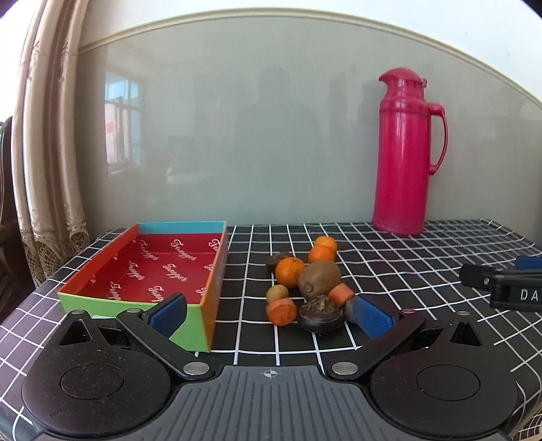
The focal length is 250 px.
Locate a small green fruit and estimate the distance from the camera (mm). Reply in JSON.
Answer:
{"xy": [277, 293], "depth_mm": 286}

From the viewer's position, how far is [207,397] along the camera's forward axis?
0.05m

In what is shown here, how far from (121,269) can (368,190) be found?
0.58 meters

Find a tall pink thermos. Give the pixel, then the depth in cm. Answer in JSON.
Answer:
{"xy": [405, 153], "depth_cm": 47.8}

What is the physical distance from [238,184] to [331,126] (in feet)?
0.88

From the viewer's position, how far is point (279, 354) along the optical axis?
0.23 m

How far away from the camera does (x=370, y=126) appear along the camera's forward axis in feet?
1.84

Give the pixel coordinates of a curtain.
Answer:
(44, 153)

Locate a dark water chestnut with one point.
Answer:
[320, 317]

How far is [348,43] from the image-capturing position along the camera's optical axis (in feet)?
1.59

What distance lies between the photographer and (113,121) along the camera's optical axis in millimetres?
525

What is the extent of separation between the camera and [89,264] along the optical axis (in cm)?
25.7

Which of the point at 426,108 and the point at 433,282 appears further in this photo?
the point at 426,108

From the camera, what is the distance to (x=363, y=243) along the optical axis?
1.589 ft

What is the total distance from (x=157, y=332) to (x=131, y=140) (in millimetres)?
631

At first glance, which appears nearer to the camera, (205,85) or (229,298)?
(229,298)

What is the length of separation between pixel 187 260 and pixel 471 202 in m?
0.84

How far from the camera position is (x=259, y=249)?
18.09 inches

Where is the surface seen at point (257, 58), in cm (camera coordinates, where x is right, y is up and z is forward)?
(-3.1, 41.9, 49.9)

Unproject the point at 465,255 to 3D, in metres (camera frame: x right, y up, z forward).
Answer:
(0.403, -0.043, 0.409)

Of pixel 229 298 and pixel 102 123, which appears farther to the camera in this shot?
pixel 102 123

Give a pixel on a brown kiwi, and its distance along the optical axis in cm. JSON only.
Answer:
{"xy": [319, 278], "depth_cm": 28.8}
